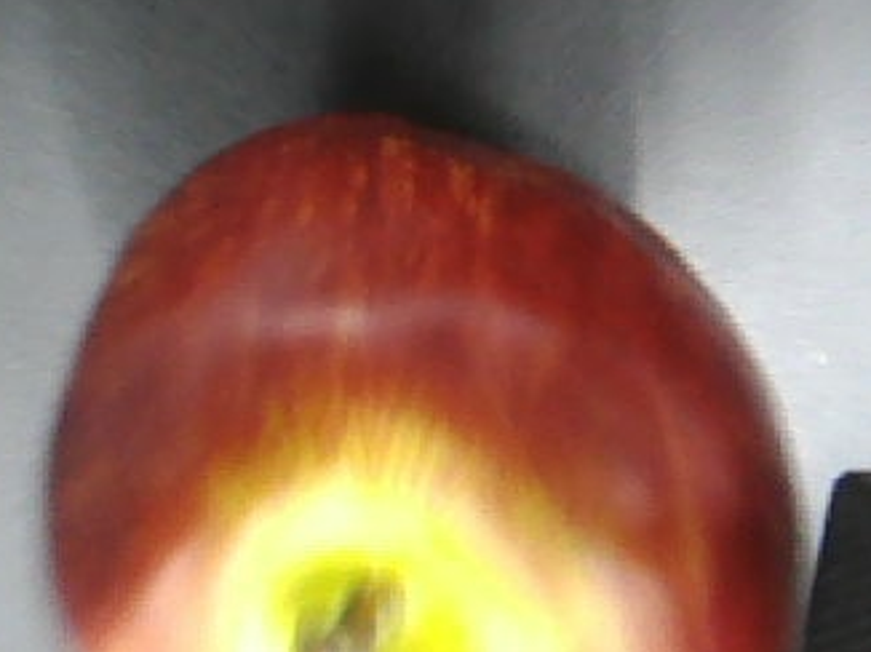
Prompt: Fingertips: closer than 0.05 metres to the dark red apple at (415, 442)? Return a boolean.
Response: true

